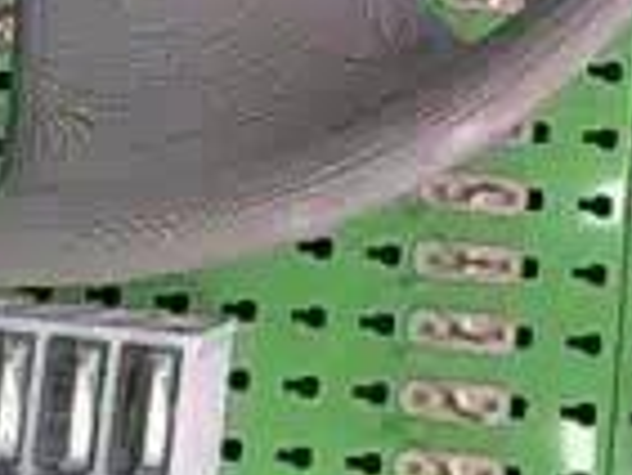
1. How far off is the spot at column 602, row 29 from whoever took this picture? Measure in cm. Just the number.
16.2
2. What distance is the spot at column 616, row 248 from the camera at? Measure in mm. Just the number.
698
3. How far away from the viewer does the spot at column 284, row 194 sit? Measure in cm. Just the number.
16.1
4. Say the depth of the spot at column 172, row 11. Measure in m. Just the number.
0.182
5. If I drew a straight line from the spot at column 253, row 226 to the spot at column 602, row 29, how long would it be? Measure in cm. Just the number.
6.8
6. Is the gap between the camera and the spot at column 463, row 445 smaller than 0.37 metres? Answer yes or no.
No.
